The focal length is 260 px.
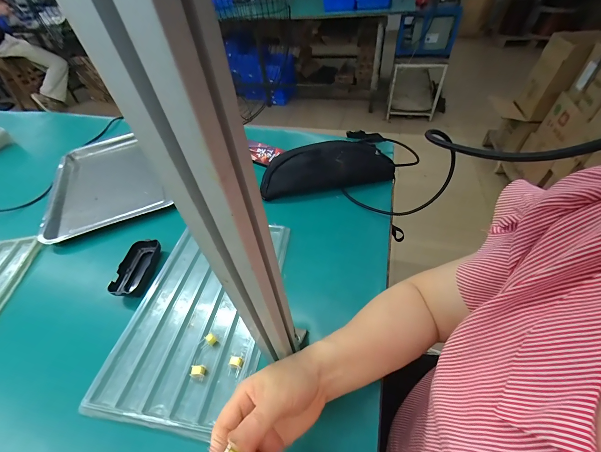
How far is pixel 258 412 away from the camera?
0.662 ft

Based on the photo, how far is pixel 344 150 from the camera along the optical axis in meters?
0.53

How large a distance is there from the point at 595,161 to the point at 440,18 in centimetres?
141.3

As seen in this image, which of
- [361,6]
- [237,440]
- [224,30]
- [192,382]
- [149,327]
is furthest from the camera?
[224,30]

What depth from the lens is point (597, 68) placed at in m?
1.15

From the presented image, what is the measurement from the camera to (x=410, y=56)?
77.28 inches

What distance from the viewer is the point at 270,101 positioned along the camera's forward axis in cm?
261.1

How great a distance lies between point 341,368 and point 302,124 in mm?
2540

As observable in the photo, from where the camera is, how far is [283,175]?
537 mm

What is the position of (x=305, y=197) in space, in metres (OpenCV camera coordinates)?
(0.011, -0.060, 0.558)

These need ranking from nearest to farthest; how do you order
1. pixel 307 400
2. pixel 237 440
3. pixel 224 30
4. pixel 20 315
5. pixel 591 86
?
pixel 237 440
pixel 307 400
pixel 20 315
pixel 591 86
pixel 224 30

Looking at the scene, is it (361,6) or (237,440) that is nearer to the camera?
(237,440)

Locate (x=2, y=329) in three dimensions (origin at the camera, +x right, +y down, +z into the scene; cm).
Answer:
(-49.3, 17.1, 43.3)

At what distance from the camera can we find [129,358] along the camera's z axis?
1.210 ft

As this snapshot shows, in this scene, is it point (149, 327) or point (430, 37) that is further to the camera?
point (430, 37)

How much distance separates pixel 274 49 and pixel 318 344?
2.69 m

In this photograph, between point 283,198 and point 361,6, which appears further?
point 361,6

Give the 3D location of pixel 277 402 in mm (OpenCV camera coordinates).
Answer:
(-18, 141, 209)

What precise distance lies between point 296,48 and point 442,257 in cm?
209.4

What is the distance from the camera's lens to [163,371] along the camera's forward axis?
361 mm

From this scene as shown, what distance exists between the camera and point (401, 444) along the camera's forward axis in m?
0.35

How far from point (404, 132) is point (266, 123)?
126.0 centimetres

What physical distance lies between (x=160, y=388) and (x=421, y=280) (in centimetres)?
37.1
